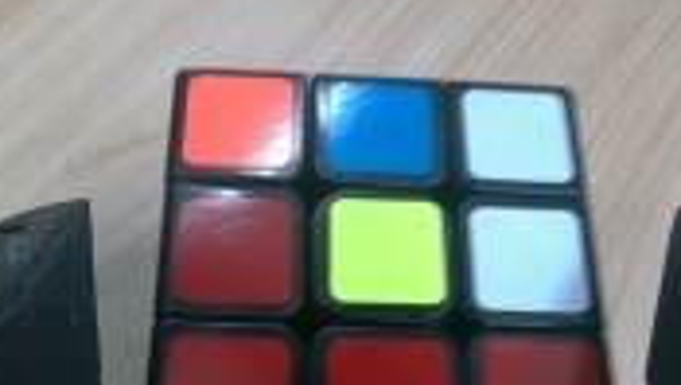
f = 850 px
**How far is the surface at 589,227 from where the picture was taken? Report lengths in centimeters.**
11.1cm.

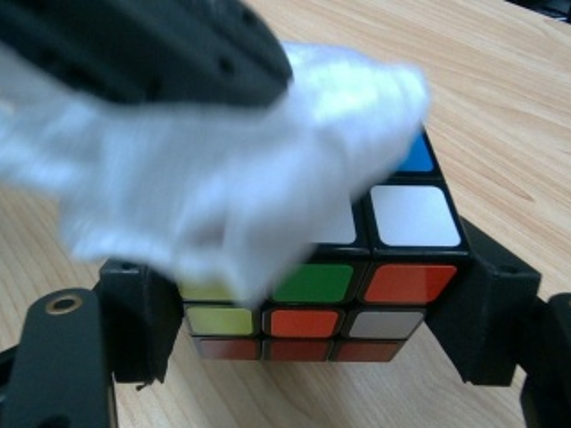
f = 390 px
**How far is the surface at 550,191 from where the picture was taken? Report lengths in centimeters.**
20.6cm.

